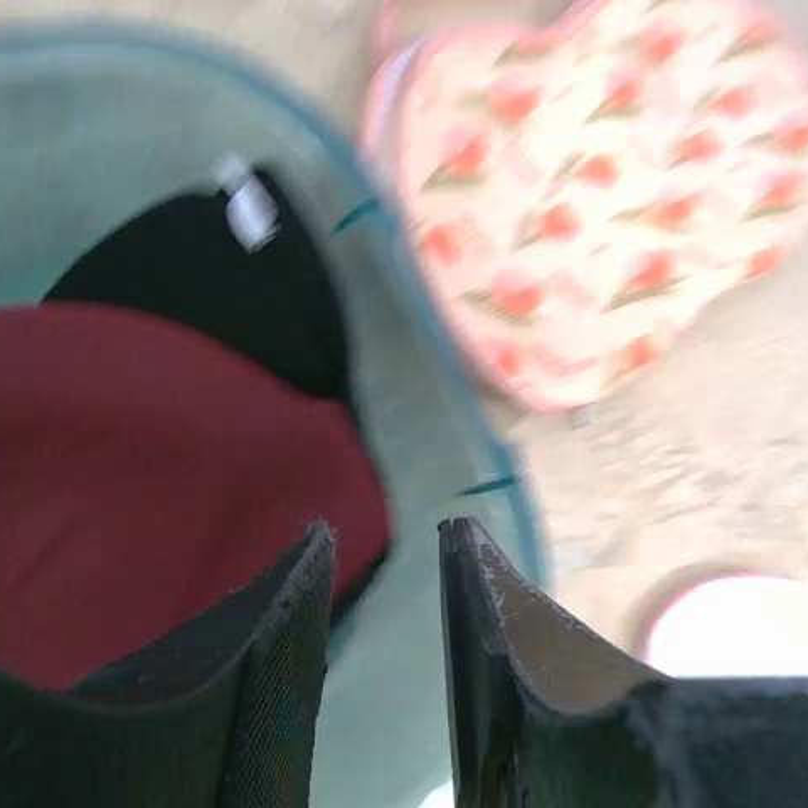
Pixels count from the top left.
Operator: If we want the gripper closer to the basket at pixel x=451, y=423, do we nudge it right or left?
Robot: right
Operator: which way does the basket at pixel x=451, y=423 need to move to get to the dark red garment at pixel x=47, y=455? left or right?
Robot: left
